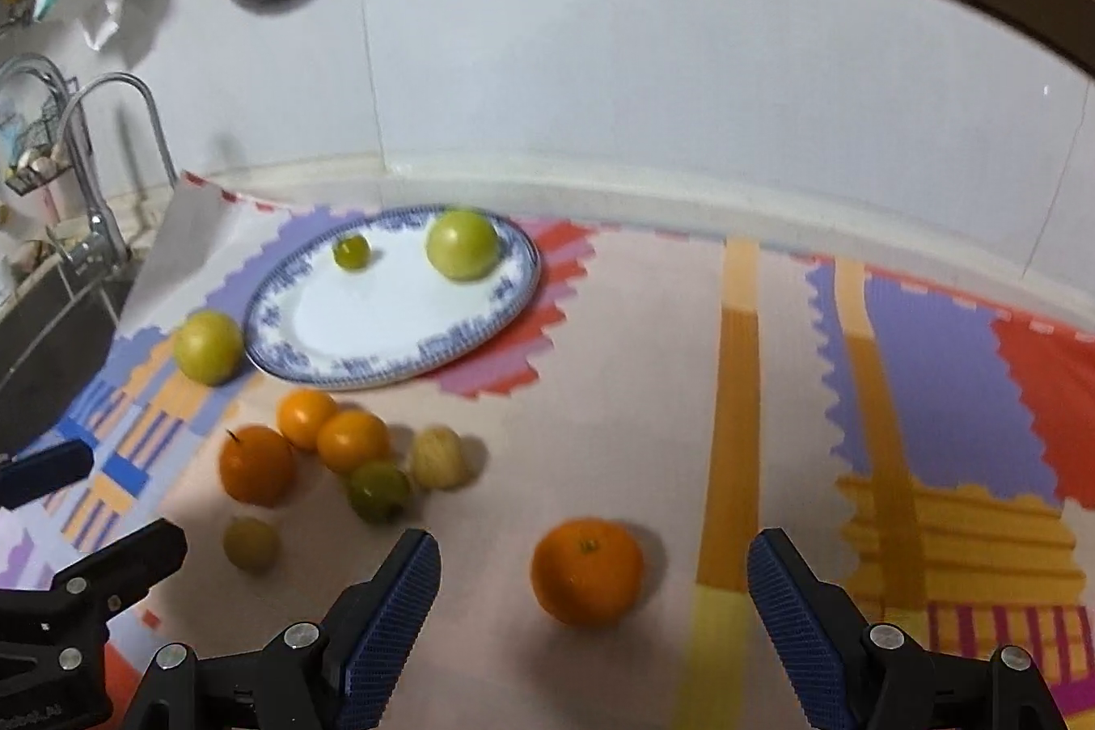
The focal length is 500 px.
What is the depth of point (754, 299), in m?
0.33
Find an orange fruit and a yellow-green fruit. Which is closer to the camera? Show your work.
Orange fruit: at (588, 568), depth ~ 16.0 cm
Yellow-green fruit: at (435, 459), depth ~ 20.3 cm
Compare the depths: 16.0 < 20.3
Closer: orange fruit
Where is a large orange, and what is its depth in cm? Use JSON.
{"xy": [354, 437], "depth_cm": 20.6}
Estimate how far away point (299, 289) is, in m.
0.33
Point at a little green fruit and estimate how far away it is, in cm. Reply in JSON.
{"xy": [206, 346], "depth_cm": 23.8}
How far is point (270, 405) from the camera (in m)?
0.25
